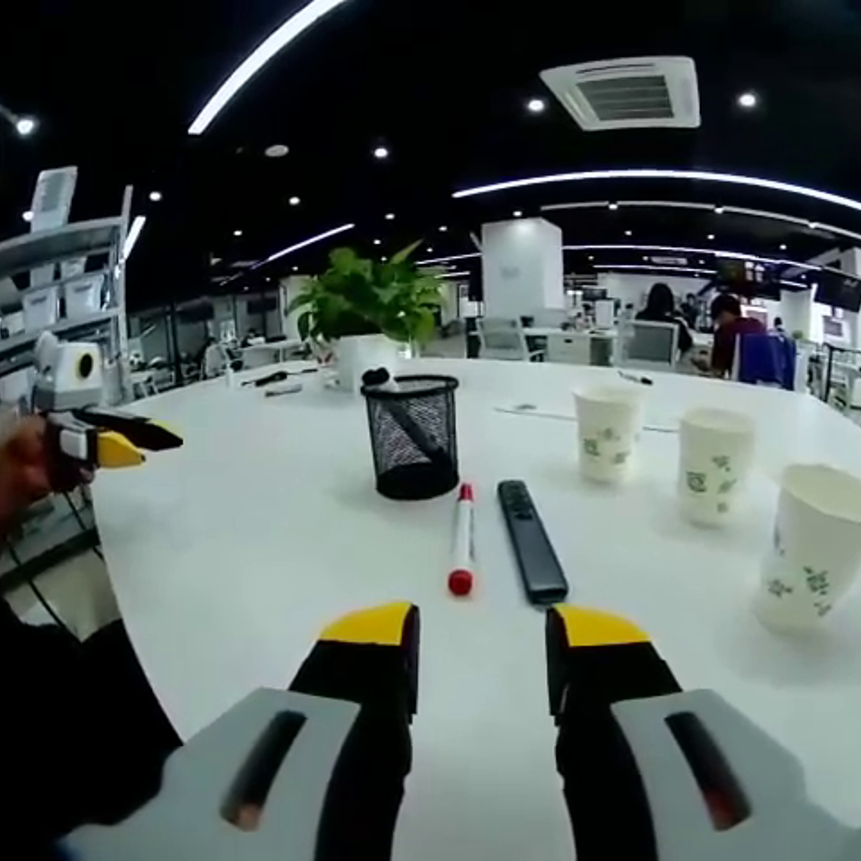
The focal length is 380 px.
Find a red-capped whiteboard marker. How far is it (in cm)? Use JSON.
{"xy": [463, 530], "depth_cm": 26.2}
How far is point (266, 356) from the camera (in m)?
4.837
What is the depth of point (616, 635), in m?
0.084
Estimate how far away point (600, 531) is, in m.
0.268
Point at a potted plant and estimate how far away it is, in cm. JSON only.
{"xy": [363, 309], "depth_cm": 72.0}
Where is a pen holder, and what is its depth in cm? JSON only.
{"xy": [411, 413], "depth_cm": 30.6}
